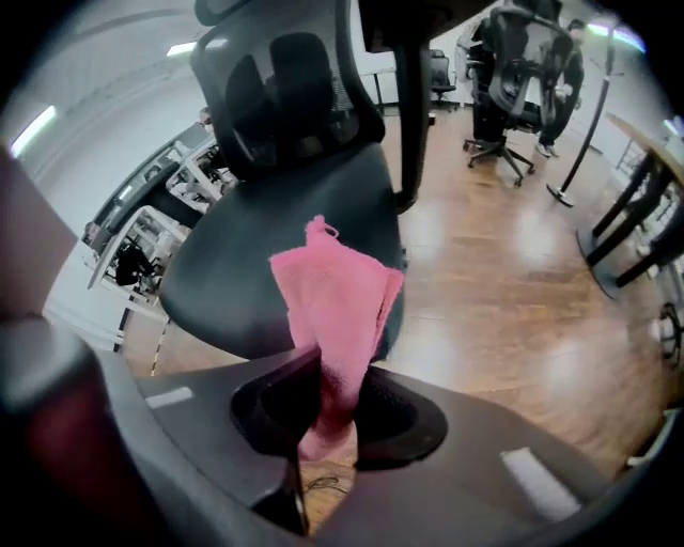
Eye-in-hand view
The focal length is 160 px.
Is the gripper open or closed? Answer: The gripper is closed on a pink cloth.
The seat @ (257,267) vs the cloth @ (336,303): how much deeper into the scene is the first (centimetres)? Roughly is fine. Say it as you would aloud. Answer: nine centimetres
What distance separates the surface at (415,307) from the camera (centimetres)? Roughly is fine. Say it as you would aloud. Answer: fifty-eight centimetres
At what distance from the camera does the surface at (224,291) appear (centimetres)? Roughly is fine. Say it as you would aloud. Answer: nineteen centimetres
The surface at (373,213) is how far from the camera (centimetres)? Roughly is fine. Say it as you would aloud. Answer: eighteen centimetres
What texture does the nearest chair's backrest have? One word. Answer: Mesh
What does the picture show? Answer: A gripper holds a pink cloth in front of a black office chair, in a room with a wooden floor, more chairs and a person in the background.
